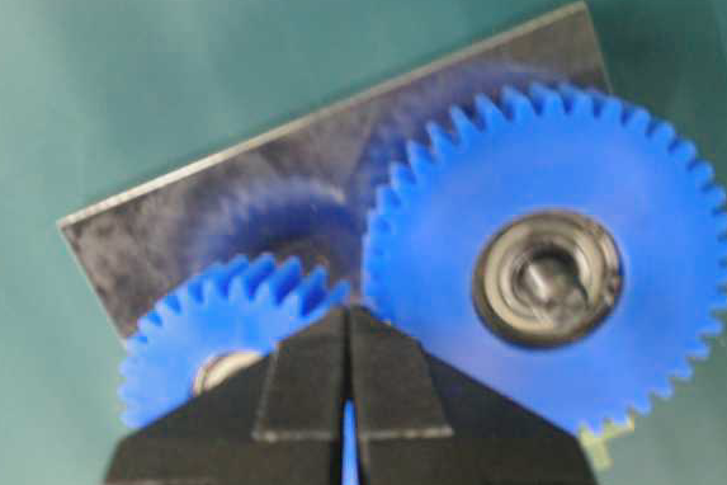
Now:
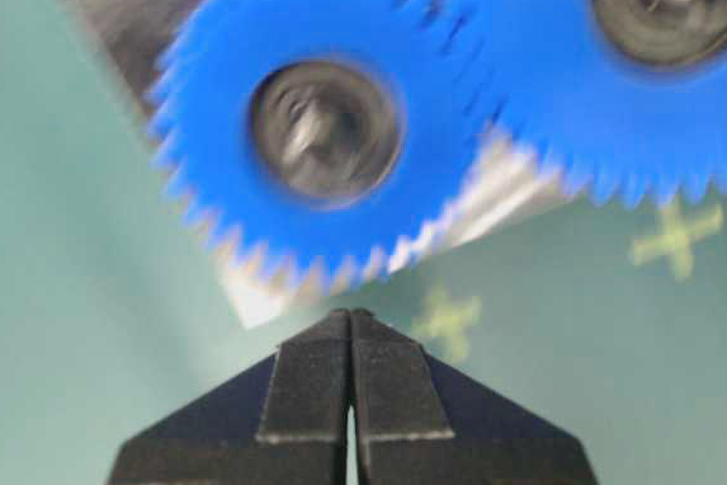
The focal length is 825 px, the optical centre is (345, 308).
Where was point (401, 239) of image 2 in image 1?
hidden
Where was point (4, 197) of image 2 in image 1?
[4, 397]
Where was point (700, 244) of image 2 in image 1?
[612, 445]
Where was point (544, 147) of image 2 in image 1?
hidden
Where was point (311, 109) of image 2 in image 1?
hidden
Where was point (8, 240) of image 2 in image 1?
[5, 432]
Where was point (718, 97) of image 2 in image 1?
[582, 371]
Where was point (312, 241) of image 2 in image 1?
hidden
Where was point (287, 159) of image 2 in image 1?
hidden
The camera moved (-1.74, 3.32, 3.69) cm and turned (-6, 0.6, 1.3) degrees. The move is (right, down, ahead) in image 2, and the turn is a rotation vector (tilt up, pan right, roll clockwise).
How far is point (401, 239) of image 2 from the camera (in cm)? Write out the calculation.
In image 1: hidden, so can't triangulate
Depth ≈ 16.6 cm
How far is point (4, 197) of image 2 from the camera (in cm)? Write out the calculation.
In image 1: (4, 397)
Lens distortion: small
Without the rotation = (4, 397) rotated by (6, -0.6, -1.3) degrees = (-3, 318)
Disparity in y = 318 - 197 = 121 px
Pixels from centre = 318 - 308 = 10 px
Depth = (focal length * move down - pixels from centre * move ahead) / disparity = (825 * 3.32 - 10 * 3.69) / 121 = (2739 - 36.9) / 121 = 2702.1 / 121 = 22.3 cm
